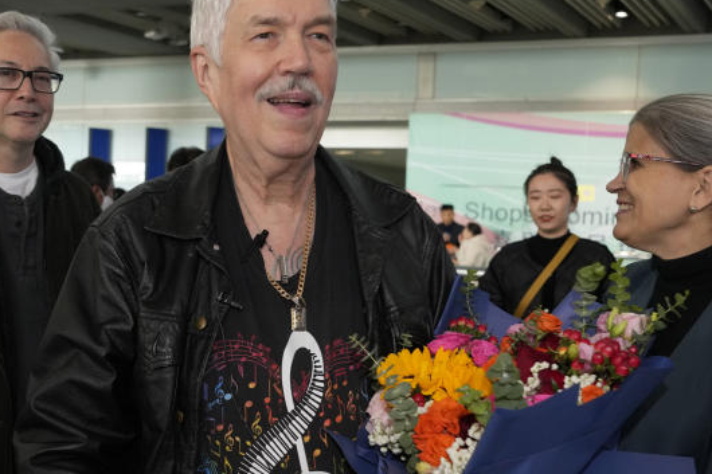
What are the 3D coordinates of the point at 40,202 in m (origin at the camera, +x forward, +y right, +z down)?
(2.49, -0.89, -0.10)

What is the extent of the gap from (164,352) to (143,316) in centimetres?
7

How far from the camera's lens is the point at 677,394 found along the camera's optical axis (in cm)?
179

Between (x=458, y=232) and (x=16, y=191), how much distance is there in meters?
9.21

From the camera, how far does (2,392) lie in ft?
7.20

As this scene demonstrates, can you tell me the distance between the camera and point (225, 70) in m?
1.53

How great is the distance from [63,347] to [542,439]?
0.76m

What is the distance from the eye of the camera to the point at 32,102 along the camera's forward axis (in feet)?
7.88

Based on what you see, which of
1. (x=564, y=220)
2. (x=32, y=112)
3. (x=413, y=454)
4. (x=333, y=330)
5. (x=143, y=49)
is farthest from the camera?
(x=143, y=49)

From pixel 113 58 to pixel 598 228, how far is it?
7.50 m

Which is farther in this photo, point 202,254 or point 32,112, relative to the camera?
point 32,112

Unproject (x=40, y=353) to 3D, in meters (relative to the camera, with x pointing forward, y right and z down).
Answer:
(1.43, -0.51, 0.19)

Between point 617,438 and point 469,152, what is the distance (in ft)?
33.9

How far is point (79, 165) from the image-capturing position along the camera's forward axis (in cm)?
584

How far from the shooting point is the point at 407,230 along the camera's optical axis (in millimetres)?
1666

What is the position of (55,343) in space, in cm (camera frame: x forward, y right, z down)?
(143, -49, 17)

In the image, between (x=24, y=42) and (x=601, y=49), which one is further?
(x=601, y=49)

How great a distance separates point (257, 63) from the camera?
1490 millimetres

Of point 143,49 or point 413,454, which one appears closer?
point 413,454

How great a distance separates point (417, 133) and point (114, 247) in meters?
10.7

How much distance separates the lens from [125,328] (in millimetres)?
1435

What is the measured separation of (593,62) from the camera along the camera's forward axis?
36.8 feet

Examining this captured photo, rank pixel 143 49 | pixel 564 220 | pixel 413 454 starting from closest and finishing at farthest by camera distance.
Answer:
pixel 413 454, pixel 564 220, pixel 143 49
